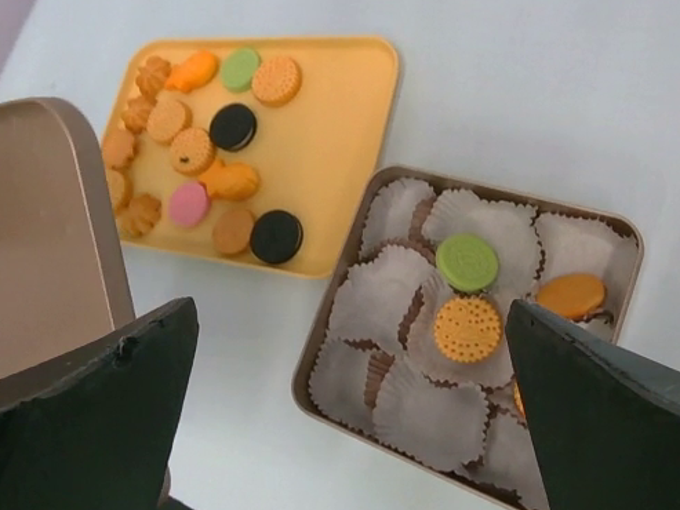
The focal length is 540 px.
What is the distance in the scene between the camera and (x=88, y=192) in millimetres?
203

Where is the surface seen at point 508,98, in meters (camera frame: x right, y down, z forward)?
(0.131, -0.122, 0.414)

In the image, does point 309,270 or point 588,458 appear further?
point 309,270

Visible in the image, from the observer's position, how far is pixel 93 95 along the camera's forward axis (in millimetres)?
601

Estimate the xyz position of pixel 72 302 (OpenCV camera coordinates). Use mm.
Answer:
(-114, 20, 232)

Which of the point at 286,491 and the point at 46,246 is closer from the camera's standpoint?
the point at 46,246

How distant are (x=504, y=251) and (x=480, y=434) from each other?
12.7 cm

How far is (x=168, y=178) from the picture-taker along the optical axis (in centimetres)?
52.3

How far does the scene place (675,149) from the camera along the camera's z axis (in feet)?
1.178

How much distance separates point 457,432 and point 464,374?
0.038m

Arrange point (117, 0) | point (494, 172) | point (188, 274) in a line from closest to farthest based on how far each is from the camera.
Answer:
point (494, 172) < point (188, 274) < point (117, 0)

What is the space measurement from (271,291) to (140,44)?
34.0 cm

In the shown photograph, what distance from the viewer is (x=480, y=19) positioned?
0.441 metres

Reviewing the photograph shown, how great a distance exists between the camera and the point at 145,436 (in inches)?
4.58

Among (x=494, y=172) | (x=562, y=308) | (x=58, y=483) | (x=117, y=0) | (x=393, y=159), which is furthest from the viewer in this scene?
(x=117, y=0)

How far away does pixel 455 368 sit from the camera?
36.5 centimetres

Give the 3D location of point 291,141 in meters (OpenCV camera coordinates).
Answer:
(-0.043, -0.101, 0.480)

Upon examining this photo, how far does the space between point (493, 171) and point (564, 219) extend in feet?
0.254

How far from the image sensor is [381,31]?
1.562ft

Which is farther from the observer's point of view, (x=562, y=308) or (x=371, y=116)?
(x=371, y=116)

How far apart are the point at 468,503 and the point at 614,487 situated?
29.7cm

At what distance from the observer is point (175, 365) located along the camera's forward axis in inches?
5.29

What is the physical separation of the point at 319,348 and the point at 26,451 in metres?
0.320
